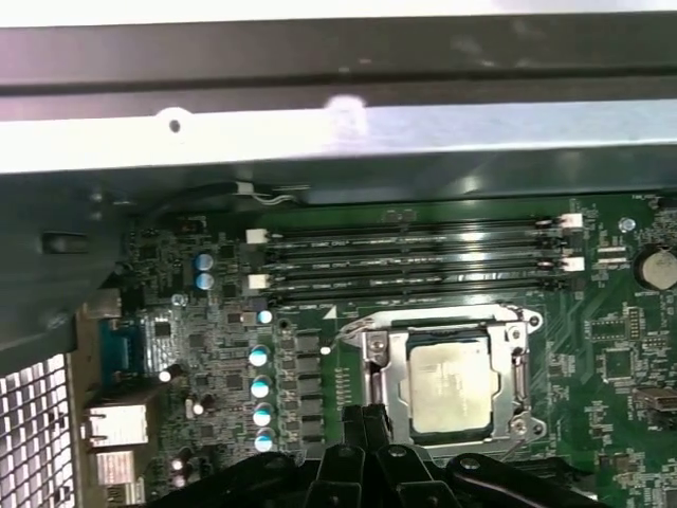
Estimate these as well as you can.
How far would I have to move to get from the case wall at (339,149) to point (300,158) in a straight line? -> approx. 5 millimeters
Looking from the camera, how much further away is point (141,484) than point (89,286)? -> approx. 44 millimeters
Of the two, the case wall at (339,149) and point (203,370), which is closest to the camera? -> the case wall at (339,149)
